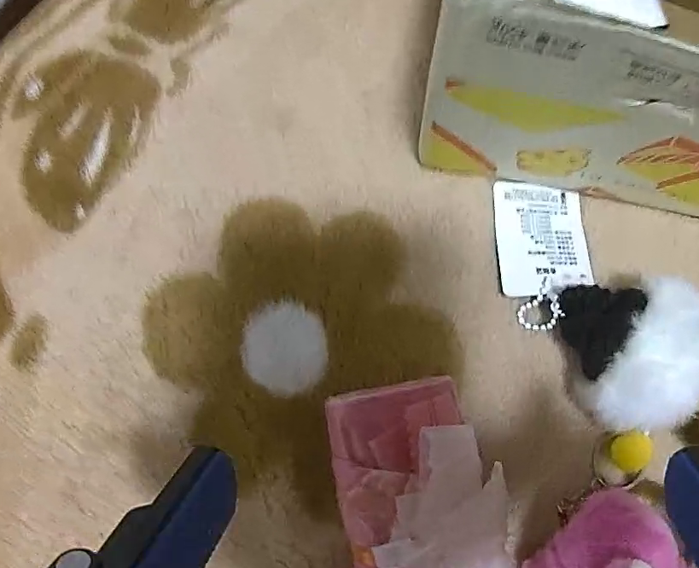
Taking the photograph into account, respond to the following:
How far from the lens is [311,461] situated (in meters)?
0.18

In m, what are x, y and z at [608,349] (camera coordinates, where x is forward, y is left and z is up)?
(0.160, -0.086, -0.022)

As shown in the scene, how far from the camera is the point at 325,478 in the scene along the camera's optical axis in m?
0.18

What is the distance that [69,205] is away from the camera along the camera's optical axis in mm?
224

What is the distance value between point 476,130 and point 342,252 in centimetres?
6.9

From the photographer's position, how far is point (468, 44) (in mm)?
129

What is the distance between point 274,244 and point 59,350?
0.332ft

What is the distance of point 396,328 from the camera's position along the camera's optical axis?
194mm

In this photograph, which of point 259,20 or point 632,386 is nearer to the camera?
point 632,386

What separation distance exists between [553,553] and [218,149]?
204 mm

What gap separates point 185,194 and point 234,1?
0.12m

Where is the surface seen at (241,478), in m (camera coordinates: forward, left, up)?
(0.177, 0.041, -0.068)

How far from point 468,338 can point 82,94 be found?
0.748 feet

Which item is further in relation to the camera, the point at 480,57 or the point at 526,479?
the point at 526,479

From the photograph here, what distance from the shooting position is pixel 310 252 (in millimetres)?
205

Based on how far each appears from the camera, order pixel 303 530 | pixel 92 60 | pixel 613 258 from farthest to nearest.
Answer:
1. pixel 92 60
2. pixel 613 258
3. pixel 303 530

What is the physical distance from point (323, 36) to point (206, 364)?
160 mm

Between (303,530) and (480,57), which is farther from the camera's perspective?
(303,530)

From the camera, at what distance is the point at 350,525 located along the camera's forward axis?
0.506 feet

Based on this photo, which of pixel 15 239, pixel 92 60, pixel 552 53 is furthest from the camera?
pixel 92 60

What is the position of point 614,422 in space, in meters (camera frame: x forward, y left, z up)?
(0.158, -0.089, -0.048)

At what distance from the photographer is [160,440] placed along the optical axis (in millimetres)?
182

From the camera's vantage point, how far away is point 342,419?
0.535 feet
